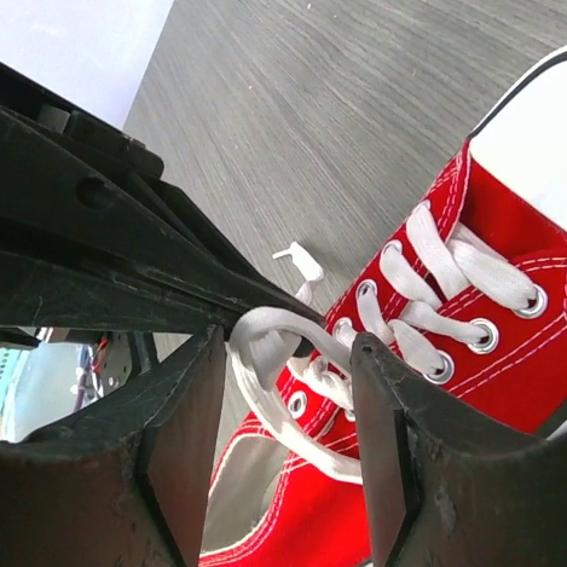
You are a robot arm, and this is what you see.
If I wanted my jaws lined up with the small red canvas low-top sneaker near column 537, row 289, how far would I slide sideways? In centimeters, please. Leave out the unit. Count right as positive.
6.7
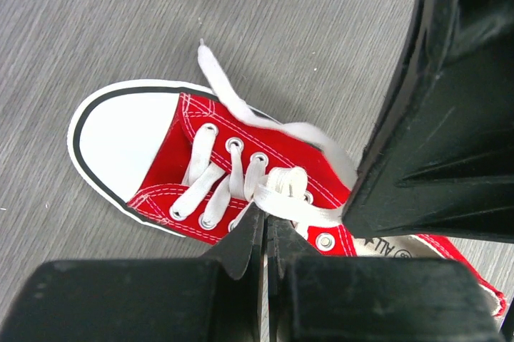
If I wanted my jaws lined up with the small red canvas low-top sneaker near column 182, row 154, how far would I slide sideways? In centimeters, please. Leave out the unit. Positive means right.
-4.5
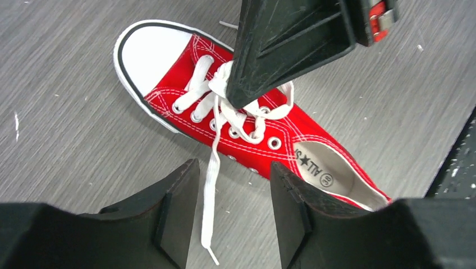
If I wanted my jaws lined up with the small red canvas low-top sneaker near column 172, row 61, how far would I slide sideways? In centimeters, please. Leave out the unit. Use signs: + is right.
-4.8
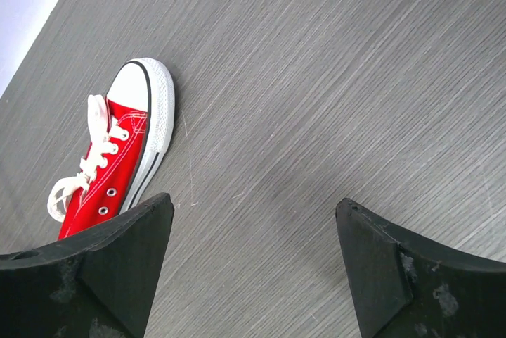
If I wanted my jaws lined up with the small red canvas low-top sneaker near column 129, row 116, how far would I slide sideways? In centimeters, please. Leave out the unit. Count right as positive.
-11.7
